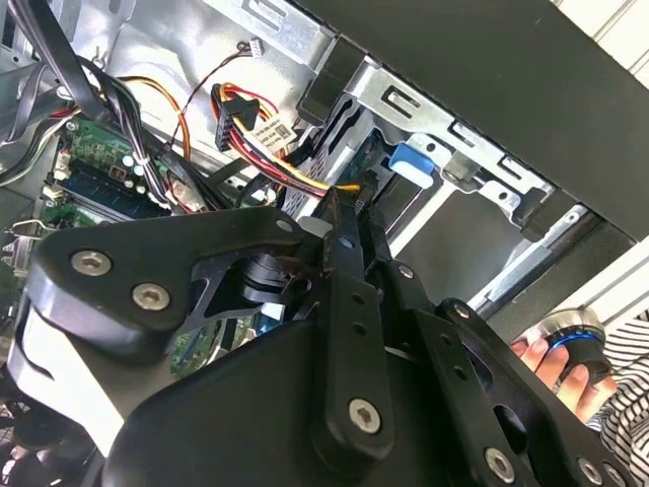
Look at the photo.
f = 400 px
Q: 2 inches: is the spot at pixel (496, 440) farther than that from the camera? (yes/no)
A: yes
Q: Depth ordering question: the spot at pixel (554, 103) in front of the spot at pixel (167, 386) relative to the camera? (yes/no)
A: no
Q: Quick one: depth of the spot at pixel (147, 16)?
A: It's 10 inches away.
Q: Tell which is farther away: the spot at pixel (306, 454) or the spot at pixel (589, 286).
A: The spot at pixel (589, 286) is further.
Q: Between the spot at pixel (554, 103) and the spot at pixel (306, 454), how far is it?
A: The distance is about 5 inches.
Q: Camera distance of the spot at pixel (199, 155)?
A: 12 inches.
